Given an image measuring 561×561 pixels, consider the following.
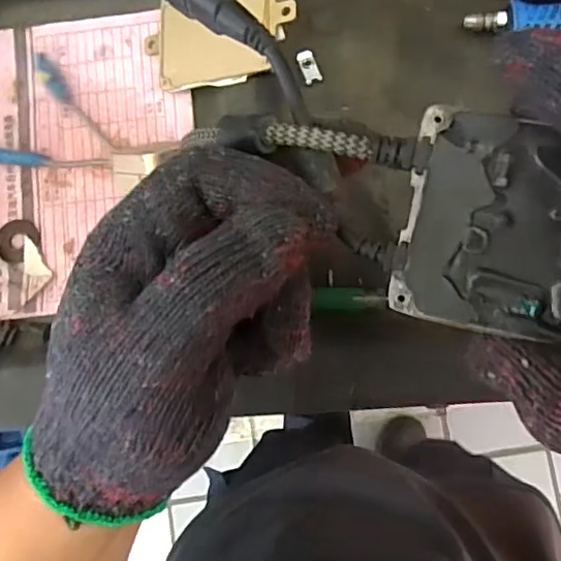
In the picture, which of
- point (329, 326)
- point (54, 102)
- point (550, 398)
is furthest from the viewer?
point (54, 102)

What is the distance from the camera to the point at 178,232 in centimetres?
19.2

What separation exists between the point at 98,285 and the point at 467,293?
119mm

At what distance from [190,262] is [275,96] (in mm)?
232

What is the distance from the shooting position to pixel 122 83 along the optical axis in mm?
398

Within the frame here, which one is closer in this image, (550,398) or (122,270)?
(550,398)

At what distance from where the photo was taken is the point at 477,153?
0.596ft

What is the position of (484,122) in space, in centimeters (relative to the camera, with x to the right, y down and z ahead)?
(6.5, -5.1, 18.1)

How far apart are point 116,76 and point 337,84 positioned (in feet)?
0.51

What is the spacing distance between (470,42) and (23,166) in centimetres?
32.2

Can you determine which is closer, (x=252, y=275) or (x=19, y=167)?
(x=252, y=275)

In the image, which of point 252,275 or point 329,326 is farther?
point 329,326

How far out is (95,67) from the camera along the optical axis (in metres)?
0.40

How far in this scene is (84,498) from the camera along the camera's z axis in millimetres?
204

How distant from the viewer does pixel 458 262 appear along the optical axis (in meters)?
0.19

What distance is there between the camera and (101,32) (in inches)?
15.86

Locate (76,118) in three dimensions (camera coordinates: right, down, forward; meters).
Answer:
(-0.142, -0.114, 0.399)

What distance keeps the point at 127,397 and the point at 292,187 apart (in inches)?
3.24

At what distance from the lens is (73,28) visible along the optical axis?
40.7cm

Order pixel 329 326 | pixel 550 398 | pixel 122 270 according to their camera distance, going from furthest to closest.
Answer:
pixel 329 326 → pixel 122 270 → pixel 550 398

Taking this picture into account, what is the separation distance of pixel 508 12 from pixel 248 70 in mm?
174

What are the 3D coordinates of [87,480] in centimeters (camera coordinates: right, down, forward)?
(-6.4, 6.5, 20.0)

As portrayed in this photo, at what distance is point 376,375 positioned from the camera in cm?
35.5
